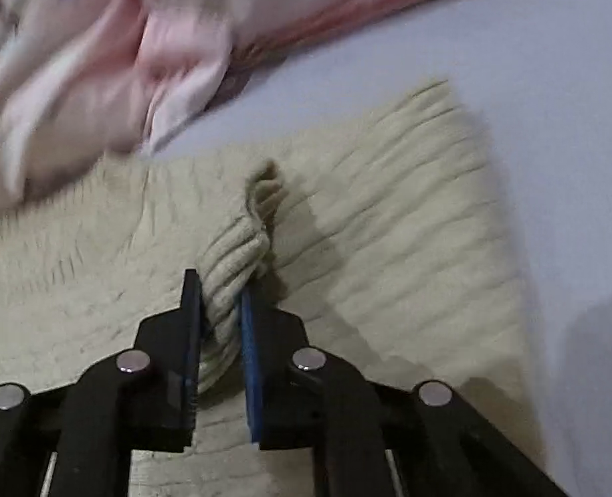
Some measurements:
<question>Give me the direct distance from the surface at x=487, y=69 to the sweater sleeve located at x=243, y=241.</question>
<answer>0.125 meters.</answer>
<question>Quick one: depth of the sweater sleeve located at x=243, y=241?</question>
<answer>0.119 meters.</answer>
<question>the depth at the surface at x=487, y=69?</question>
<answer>0.151 meters.</answer>
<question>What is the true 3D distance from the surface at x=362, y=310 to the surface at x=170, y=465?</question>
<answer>0.079 meters.</answer>
